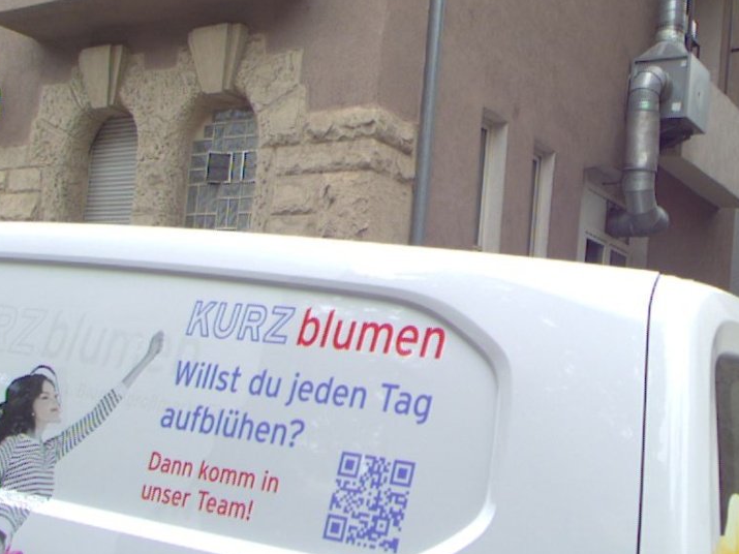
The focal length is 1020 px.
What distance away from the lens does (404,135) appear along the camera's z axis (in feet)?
26.1

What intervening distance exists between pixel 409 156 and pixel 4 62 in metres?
4.93

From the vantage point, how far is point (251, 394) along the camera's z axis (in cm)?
186

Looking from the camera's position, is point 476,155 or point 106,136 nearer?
point 476,155

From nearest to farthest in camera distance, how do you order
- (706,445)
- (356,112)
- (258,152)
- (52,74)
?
(706,445), (356,112), (258,152), (52,74)

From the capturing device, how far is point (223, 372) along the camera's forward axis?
6.58 feet

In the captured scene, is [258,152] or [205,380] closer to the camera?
[205,380]

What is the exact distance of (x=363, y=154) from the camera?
25.3 feet

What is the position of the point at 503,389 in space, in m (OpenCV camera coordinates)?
(0.22, 0.18, 1.63)

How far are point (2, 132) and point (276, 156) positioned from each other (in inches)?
145

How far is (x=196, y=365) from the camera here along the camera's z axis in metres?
2.04

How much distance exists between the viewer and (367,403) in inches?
71.9

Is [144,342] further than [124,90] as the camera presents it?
No

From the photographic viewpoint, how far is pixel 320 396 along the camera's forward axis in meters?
1.74

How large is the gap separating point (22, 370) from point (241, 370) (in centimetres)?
61

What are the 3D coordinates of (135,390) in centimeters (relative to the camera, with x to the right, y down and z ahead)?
(-48, 23, 211)

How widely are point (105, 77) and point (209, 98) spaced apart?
48.1 inches

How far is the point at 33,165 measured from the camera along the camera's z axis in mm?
10194

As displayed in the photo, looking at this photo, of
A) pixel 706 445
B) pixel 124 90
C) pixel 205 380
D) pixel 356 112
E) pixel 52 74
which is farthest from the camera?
pixel 52 74

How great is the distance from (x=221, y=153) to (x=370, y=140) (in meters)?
1.72

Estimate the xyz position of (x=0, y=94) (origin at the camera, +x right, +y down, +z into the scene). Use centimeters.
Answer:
(-367, -173, 1068)

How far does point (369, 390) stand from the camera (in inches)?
67.6

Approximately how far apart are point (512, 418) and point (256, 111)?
7.13 metres
